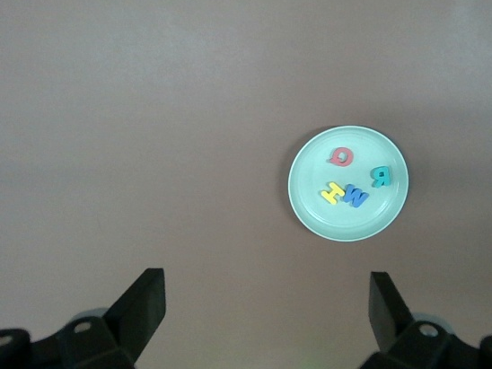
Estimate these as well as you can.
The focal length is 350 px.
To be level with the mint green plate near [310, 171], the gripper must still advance 17 inches.
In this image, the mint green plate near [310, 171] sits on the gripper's right.
